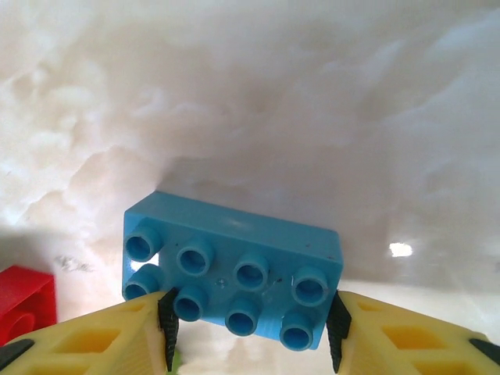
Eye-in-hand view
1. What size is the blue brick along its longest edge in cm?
6.2
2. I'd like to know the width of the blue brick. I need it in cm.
3.6
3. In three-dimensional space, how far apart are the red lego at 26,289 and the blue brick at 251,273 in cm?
9.1
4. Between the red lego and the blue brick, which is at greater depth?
red lego
